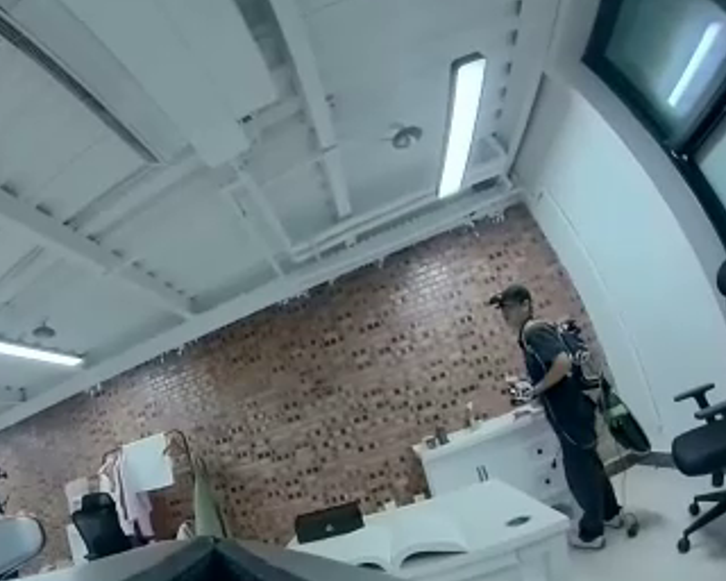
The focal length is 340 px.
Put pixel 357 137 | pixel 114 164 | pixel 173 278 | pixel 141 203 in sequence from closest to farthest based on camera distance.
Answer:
pixel 114 164
pixel 141 203
pixel 357 137
pixel 173 278

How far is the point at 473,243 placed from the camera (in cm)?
324.0

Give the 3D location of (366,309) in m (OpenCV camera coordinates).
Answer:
(0.032, 0.162, 3.073)

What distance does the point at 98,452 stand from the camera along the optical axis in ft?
8.654

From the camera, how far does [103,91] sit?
106.0 centimetres

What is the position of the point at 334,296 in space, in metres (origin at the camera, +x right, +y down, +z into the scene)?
(-0.245, 0.047, 3.136)

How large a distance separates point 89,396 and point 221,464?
1908mm

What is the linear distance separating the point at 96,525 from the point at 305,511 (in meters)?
1.834

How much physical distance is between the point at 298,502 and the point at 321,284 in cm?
193.1

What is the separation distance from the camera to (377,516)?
1118 mm

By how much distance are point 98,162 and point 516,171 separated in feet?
10.783

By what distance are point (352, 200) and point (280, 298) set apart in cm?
105.7

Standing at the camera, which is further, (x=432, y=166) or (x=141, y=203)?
(x=432, y=166)

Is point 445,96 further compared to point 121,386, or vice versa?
point 121,386

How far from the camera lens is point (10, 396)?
8.992 feet

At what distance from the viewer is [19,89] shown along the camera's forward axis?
38.35 inches

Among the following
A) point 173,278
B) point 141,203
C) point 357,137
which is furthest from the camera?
point 173,278

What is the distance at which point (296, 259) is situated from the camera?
2927mm

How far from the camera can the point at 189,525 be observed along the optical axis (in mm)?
2037

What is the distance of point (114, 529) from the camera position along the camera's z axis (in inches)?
72.96

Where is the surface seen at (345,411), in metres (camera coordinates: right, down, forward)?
(-0.102, 0.984, 2.772)

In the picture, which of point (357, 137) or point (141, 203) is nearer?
point (141, 203)

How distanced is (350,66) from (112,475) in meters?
3.547
